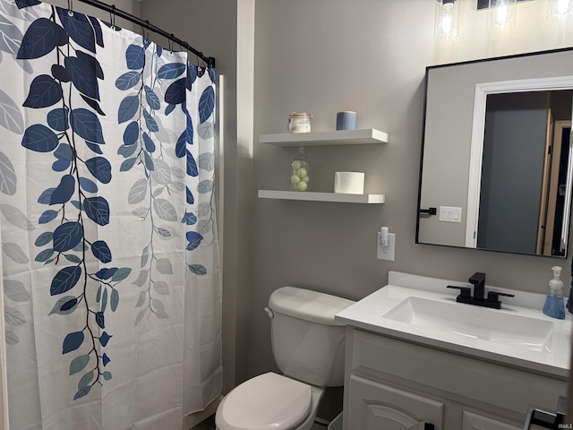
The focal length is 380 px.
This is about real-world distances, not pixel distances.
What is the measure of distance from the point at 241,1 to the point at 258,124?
66cm

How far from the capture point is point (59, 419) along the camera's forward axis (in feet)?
5.01

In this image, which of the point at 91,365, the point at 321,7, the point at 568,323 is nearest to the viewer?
the point at 568,323

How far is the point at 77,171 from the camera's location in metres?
1.49

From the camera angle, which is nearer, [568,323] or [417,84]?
[568,323]

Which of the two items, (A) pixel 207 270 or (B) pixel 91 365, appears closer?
(B) pixel 91 365

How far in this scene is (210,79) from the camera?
2.10m

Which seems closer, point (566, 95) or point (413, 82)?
point (566, 95)

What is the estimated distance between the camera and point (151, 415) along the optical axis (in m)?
1.87

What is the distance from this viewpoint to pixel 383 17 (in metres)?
1.80

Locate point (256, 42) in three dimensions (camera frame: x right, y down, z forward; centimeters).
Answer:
(-17, -99, 221)

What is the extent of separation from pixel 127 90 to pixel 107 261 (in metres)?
0.73

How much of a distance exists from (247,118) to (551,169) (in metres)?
1.48

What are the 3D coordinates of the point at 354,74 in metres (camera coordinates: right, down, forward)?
(0.33, -0.69, 1.90)

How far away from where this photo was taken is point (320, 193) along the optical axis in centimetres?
182

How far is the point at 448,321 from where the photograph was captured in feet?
5.12

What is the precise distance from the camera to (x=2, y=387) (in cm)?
102

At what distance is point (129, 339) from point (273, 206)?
1002 millimetres

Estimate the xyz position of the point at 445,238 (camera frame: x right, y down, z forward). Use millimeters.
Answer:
(695, 104, 1684)

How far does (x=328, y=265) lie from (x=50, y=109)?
1414 millimetres

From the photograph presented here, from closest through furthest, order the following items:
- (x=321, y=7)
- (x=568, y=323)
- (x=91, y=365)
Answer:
(x=568, y=323)
(x=91, y=365)
(x=321, y=7)

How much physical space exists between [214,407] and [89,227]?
135 centimetres

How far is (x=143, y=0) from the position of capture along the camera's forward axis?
256 centimetres
